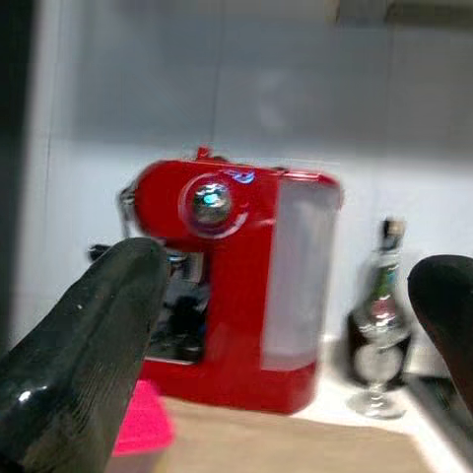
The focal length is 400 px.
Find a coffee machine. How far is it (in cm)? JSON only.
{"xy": [244, 231], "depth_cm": 45.5}
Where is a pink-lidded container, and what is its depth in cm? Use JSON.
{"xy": [146, 433], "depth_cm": 26.3}
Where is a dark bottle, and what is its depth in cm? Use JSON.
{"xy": [380, 309], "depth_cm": 53.5}
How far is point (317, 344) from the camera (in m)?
0.500
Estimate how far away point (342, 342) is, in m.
0.652
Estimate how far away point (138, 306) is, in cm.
8.0
